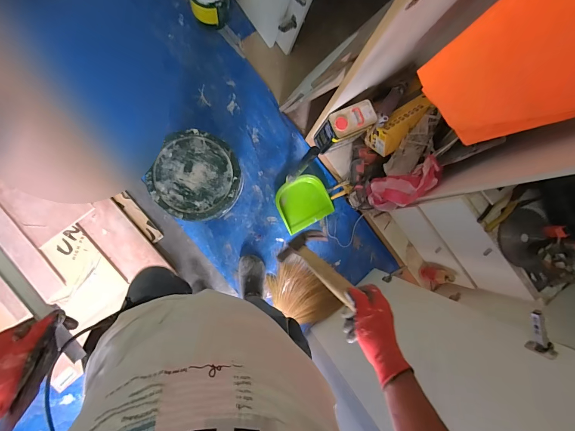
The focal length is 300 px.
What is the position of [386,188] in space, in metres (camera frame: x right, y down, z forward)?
(0.373, -0.101, 1.126)

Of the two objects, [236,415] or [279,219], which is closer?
[236,415]

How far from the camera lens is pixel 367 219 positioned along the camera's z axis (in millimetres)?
1333

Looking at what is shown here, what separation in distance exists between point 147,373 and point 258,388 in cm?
10.2

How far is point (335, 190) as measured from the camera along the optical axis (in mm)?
1347

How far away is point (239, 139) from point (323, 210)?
50.6cm

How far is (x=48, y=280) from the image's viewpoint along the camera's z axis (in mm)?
1147

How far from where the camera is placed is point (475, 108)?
81.7 cm

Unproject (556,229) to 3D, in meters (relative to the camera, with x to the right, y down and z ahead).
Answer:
(0.764, 0.041, 0.852)

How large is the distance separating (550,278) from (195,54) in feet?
5.192

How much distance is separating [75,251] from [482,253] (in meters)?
1.472

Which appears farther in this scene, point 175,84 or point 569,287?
point 175,84

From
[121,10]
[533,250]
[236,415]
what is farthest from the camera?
[121,10]

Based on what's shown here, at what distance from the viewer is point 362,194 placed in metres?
1.234

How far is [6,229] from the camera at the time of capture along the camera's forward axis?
110.9 cm

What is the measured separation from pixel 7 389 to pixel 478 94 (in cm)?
108.8

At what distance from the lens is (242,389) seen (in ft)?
0.860

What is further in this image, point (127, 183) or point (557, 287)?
point (127, 183)

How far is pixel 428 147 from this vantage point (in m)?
1.157

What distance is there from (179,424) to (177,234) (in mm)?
1158

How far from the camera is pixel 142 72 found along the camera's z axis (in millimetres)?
1289

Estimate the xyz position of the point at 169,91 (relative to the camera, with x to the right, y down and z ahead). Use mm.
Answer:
(-524, -551, 1331)

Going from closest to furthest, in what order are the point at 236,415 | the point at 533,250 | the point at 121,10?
the point at 236,415, the point at 533,250, the point at 121,10
